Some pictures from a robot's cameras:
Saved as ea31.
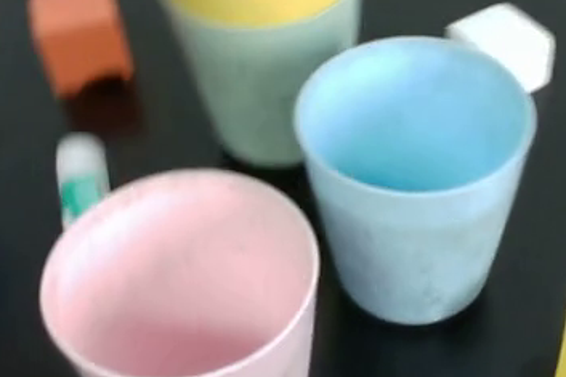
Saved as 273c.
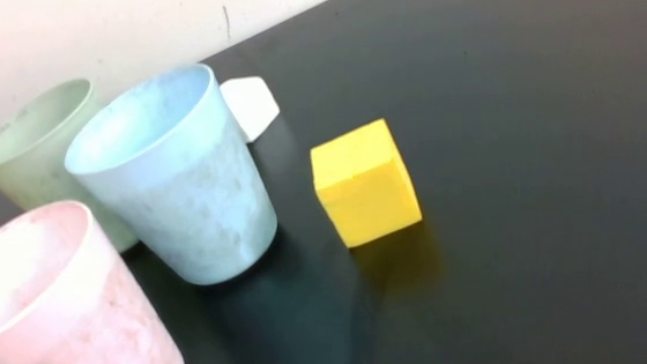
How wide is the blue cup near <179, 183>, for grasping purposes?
Approximately 66 millimetres.
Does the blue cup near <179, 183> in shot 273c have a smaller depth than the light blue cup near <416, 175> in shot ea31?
Yes.
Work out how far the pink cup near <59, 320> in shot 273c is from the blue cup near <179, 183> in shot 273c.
Approximately 87 millimetres.
